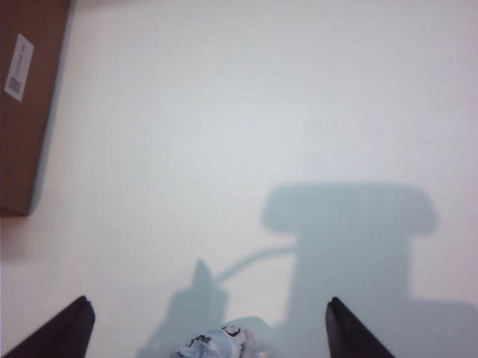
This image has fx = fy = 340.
1. How much should the hand move in the plane perpendicular to the gripper's axis to point right at the box seen at [26, 112]? Answer in centimetres. Roughly is fine.
13 centimeters left and 0 centimeters up.
2. How much should the hand move in the plane perpendicular to the gripper's axis to point right at the white label seen at [19, 67]? Answer in centimetres. Roughly is fine.
14 centimeters left and 3 centimeters up.
3. What is the depth value of the white label seen at [19, 67]? Answer in centimetres. Roughly is fine.
Approximately 21 centimeters.
